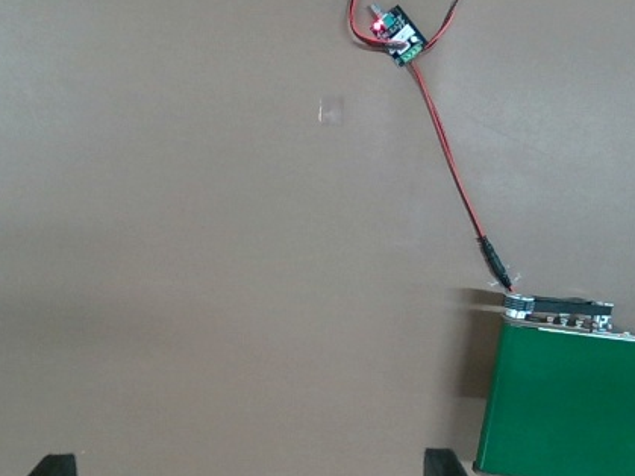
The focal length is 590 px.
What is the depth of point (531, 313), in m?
0.55
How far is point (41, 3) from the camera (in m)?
0.56
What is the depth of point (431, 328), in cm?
61.7
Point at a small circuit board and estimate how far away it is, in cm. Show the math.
Position in the image: (393, 25)
Opposite edges: (376, 6), (415, 57)
Size in the image = sqrt((415 - 376)**2 + (57 - 6)**2) = 64 px
Real size ~ 6.2 cm
Distance = focal length * real size / size in the image = 590 * 6.2 / 64 = 57.2 cm
